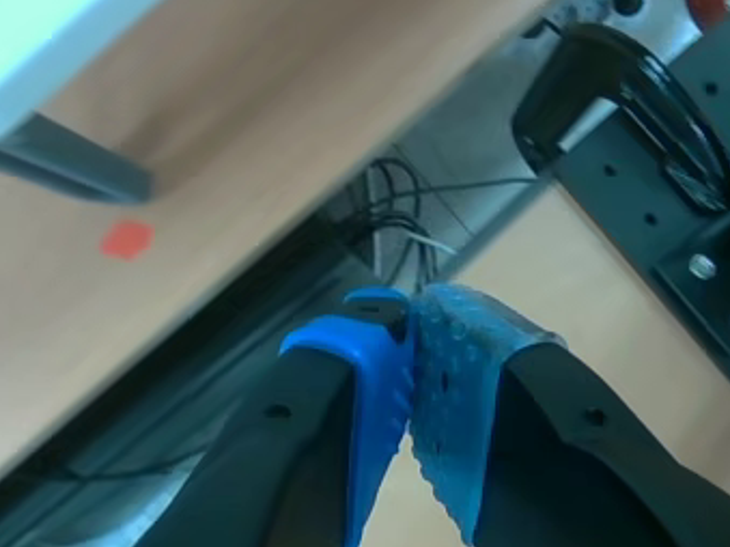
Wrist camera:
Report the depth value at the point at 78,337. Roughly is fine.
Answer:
44 centimeters
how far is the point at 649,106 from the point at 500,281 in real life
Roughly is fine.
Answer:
11 centimeters
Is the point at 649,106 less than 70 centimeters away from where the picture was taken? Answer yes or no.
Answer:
Yes
